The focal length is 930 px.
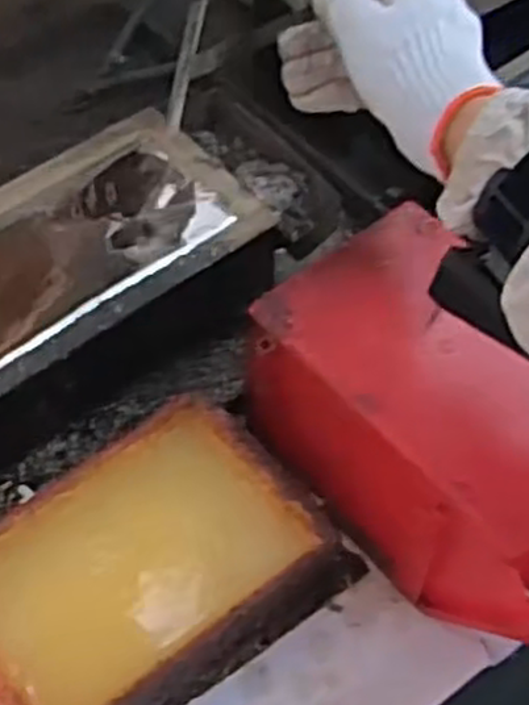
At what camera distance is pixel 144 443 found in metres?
0.544

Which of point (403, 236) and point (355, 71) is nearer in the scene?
point (355, 71)

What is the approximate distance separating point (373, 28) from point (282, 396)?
0.201 m

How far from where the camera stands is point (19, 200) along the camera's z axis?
2.057 ft

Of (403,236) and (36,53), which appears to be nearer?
(403,236)

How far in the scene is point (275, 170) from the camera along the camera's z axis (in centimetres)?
64.4

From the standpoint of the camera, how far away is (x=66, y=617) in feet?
1.560

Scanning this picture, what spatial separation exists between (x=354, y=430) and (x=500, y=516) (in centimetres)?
9.0

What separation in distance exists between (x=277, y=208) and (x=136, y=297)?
4.63 inches

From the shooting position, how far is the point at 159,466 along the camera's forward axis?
0.535 metres

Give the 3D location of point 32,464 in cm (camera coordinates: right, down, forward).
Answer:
(-15.1, 7.3, 59.5)

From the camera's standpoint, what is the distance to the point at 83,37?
87.4 centimetres

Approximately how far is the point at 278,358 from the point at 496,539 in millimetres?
157

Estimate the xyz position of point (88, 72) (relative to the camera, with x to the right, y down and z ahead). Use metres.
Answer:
(-0.151, -0.235, 0.831)

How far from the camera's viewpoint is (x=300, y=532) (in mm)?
502

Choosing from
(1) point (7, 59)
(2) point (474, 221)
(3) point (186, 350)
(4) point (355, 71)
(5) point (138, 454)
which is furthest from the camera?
(1) point (7, 59)

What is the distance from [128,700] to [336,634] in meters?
0.143

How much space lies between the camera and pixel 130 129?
66.9cm

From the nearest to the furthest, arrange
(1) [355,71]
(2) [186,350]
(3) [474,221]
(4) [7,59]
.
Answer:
(3) [474,221] < (1) [355,71] < (2) [186,350] < (4) [7,59]

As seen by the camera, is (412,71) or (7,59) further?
(7,59)

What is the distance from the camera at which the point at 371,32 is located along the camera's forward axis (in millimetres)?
469

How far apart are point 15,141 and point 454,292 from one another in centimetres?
44.7

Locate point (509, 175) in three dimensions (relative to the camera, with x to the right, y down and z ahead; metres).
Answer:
(0.105, -0.074, 0.416)
